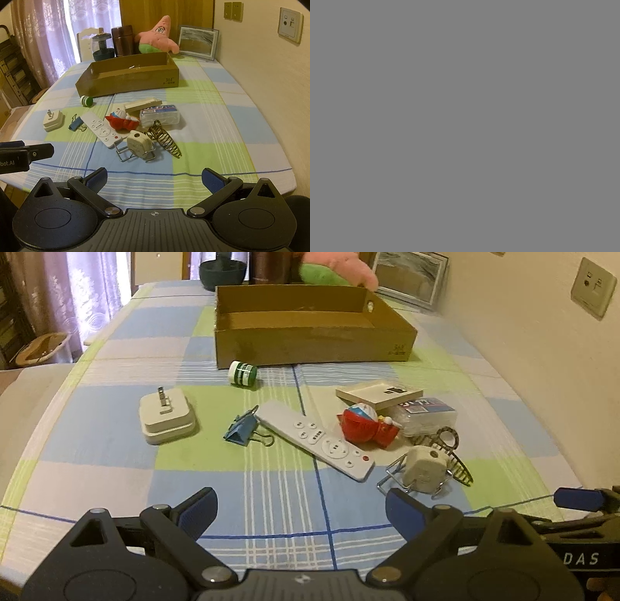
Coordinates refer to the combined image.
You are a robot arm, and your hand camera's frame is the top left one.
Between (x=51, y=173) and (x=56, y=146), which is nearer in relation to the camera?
(x=51, y=173)

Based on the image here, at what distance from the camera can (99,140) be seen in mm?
315

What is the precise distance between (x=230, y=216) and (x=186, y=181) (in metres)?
0.195

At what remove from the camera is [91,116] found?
13.76 inches

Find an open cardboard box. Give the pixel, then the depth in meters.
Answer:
[127, 81], 0.419 meters

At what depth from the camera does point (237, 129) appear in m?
0.314

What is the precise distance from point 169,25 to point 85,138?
653 millimetres

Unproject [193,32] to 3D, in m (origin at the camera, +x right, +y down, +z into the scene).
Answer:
(0.198, -0.512, 0.587)

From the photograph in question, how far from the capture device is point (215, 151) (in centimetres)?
27.6

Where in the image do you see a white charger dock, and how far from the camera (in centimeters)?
(52, 120), 33.7 centimeters

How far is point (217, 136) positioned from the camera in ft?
0.995

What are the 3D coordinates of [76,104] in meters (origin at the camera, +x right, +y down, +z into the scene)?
(-0.259, -0.100, 0.429)

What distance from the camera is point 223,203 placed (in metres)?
0.064

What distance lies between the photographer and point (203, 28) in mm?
555

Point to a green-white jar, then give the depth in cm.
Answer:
[86, 101], 39.5 cm

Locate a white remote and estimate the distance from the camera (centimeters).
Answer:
[102, 129], 31.8 centimeters

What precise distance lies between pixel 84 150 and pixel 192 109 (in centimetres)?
28.5

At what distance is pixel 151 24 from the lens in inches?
23.90

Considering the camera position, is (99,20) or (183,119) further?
(99,20)

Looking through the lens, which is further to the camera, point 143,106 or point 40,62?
point 40,62

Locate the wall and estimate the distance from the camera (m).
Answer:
[271, 68], 0.275 m

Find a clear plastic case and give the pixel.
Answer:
[161,116]

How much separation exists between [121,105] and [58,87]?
392mm
